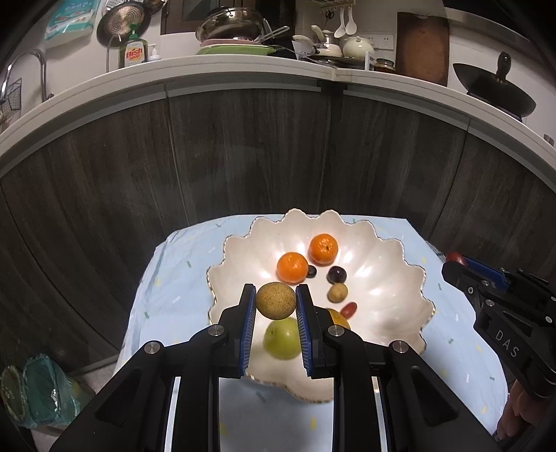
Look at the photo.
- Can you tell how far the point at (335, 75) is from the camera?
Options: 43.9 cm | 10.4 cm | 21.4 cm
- 43.9 cm
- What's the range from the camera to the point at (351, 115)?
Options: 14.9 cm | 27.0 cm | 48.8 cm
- 48.8 cm
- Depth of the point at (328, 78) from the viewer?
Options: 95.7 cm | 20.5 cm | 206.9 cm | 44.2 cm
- 44.2 cm
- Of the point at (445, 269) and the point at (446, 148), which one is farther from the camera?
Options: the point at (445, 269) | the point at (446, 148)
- the point at (446, 148)
